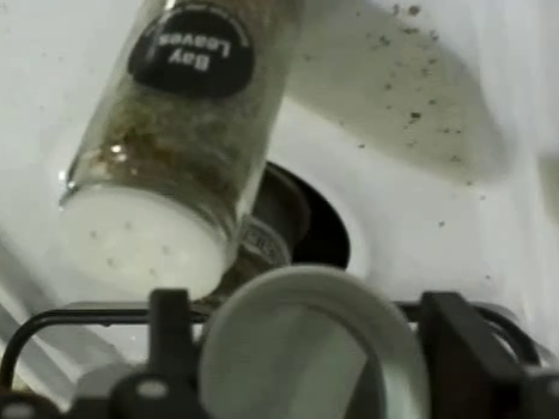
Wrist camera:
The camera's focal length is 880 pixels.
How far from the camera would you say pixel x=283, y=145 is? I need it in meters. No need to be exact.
~0.29 m
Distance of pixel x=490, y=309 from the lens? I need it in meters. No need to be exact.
~0.34 m
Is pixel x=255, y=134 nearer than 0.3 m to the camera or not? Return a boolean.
True
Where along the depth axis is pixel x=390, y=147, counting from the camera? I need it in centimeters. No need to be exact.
~28 cm
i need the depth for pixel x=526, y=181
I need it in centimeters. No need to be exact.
~26 cm
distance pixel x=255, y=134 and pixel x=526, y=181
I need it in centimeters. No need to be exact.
~9 cm
